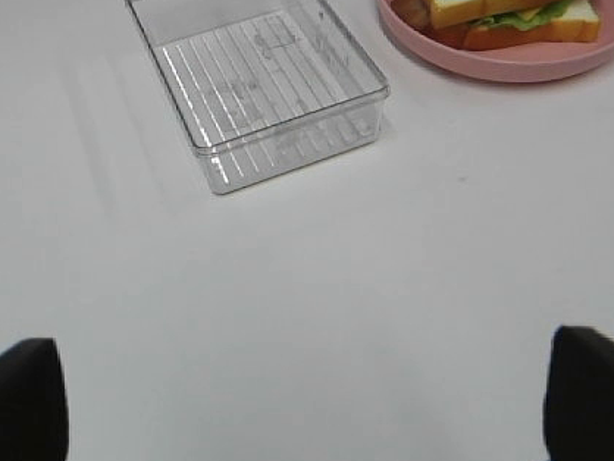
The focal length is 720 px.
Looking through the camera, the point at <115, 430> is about 379 millimetres away.
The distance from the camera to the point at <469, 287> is 422 millimetres.
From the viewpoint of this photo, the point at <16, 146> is 513 millimetres away.
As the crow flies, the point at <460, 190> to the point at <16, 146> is 310 millimetres.
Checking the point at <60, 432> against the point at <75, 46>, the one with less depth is the point at <60, 432>.
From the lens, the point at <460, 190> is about 467 millimetres away.
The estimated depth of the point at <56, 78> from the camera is 556 millimetres.
